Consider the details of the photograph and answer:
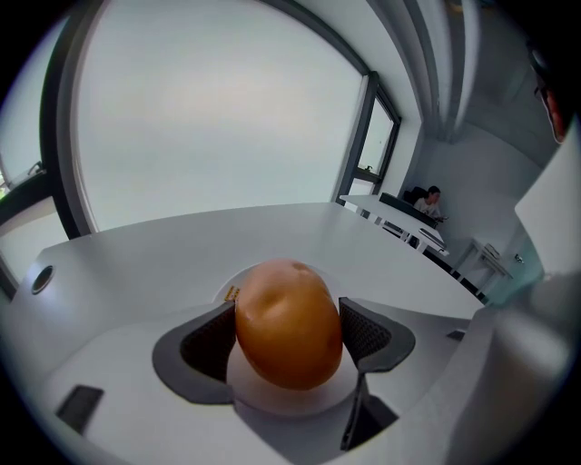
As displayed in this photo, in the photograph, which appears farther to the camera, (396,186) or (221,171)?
(396,186)

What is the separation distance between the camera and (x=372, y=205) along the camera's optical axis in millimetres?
721

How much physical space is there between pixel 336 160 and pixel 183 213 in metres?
1.086

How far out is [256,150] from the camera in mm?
598

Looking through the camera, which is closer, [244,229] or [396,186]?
[244,229]

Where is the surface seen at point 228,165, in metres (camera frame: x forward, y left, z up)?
(0.557, 0.285, 0.307)

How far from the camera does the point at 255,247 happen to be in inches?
8.96

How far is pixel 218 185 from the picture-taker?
577 mm

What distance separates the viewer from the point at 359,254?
26.3 centimetres

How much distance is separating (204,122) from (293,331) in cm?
67.9

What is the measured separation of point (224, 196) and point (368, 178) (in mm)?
1462

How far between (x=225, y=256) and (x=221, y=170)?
521mm

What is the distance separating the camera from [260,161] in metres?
0.644

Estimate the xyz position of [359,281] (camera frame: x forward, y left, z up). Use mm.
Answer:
(201, -111, -79)

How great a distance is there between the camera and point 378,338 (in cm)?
5.0

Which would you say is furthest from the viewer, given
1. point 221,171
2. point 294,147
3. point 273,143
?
point 294,147

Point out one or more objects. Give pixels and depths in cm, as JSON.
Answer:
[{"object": "rounded orange-brown food", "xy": [289, 320], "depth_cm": 5.3}]

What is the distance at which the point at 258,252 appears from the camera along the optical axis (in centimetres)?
22.0
